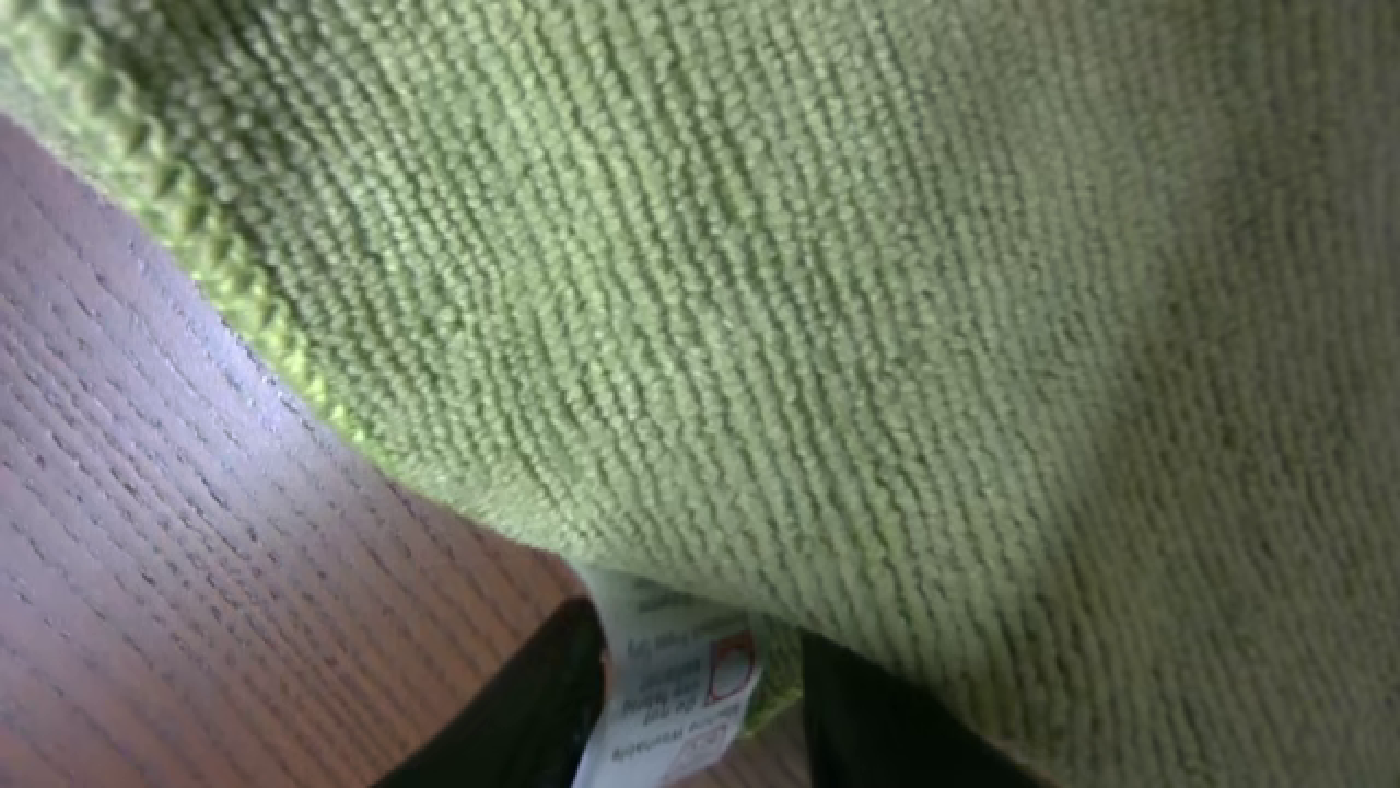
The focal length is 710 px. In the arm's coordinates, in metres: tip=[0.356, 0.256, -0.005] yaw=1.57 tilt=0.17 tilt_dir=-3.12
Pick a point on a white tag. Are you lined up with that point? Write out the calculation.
White tag: at (683, 642)
Spot straight below the gripper: (692, 651)
Error right in the picture ~ -0.001 m
Error up in the picture ~ 0.008 m
Picture right, in the arm's axes = (cos(yaw), sin(yaw)) = (cos(1.57), sin(1.57)) = (0.001, 1.000)
Picture up, in the arm's axes = (-sin(yaw), cos(yaw)) = (-1.000, 0.001)
Move = error right * picture right + error up * picture up = -0.001 * (0.001, 1.000) + 0.008 * (-1.000, 0.001) = (-0.008, -0.001) m
Target = tip + move = (0.356, 0.256) + (-0.008, -0.001) = (0.348, 0.255) m
Length of the move = sqrt((-0.008)**2 + (-0.001)**2) = 0.008 m
Lined up (within 0.02 m)? 0.008 < 0.02, so yes
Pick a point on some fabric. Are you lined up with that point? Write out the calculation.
Fabric: at (854, 305)
Spot straight below the gripper: (692, 651)
Error right in the picture ~ 0.015 m
Error up in the picture ~ 0.048 m
Picture right, in the arm's axes = (cos(yaw), sin(yaw)) = (cos(1.57), sin(1.57)) = (0.001, 1.000)
Picture up, in the arm's axes = (-sin(yaw), cos(yaw)) = (-1.000, 0.001)
Move = error right * picture right + error up * picture up = 0.015 * (0.001, 1.000) + 0.048 * (-1.000, 0.001) = (-0.048, 0.015) m
Target = tip + move = (0.356, 0.256) + (-0.048, 0.015) = (0.308, 0.271) m
Length of the move = sqrt((-0.048)**2 + 0.015**2) = 0.050 m
Lined up (within 0.02 m)? 0.050 >= 0.02, so no
